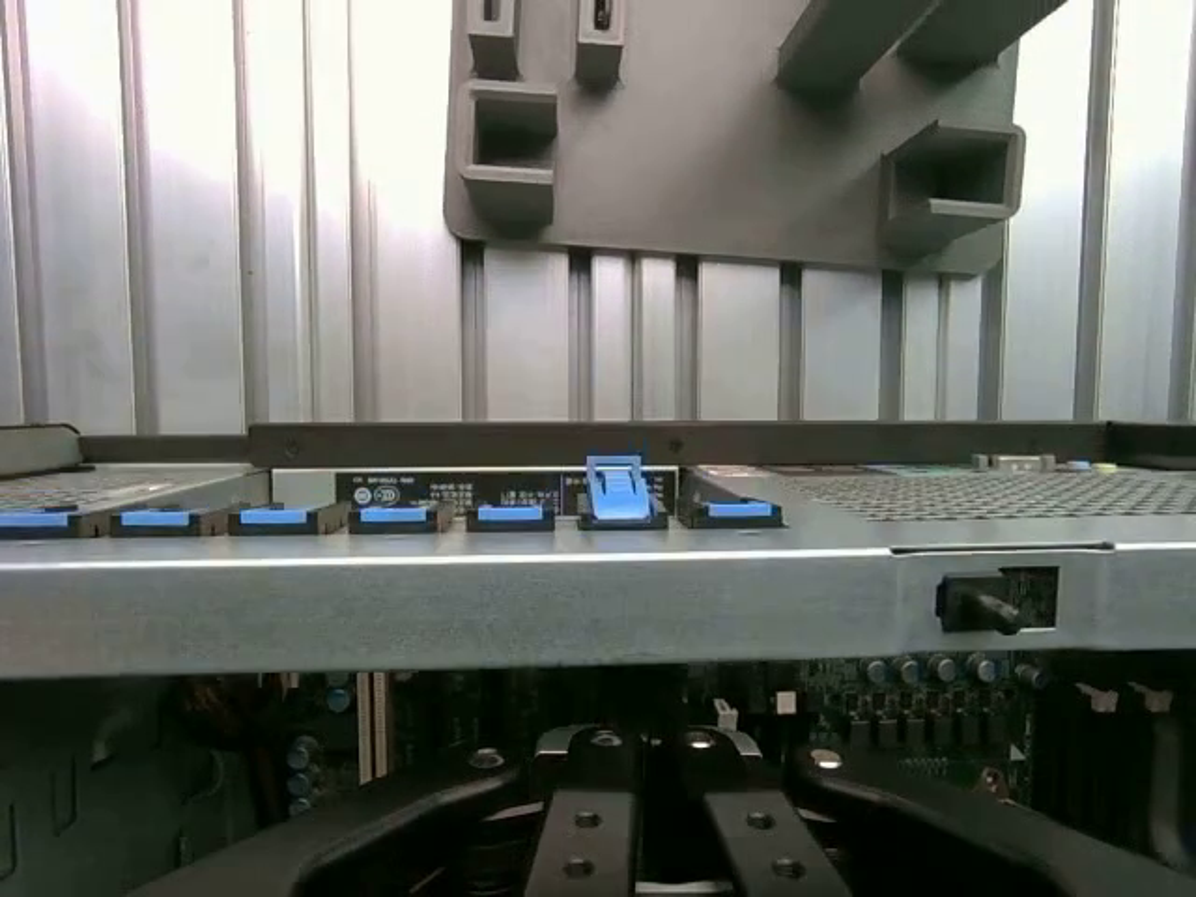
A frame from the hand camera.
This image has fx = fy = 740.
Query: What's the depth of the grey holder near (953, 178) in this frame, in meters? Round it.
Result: Close to 0.26m.
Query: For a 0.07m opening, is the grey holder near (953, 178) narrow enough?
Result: yes
